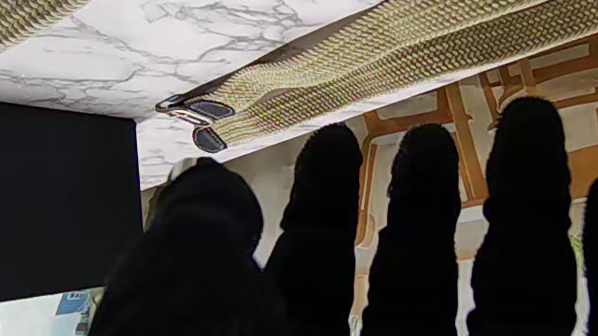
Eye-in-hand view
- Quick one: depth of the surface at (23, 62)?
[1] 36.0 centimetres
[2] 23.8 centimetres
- [1] 36.0 centimetres
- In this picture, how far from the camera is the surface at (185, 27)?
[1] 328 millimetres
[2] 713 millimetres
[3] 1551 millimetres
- [1] 328 millimetres
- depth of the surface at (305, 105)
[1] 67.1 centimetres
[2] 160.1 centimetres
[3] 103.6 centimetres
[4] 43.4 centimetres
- [4] 43.4 centimetres
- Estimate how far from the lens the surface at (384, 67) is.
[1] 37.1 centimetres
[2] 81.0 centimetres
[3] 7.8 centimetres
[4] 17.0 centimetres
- [1] 37.1 centimetres
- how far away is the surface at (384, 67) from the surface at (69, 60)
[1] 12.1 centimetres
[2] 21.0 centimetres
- [2] 21.0 centimetres
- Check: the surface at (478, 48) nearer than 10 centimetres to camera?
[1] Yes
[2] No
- [2] No
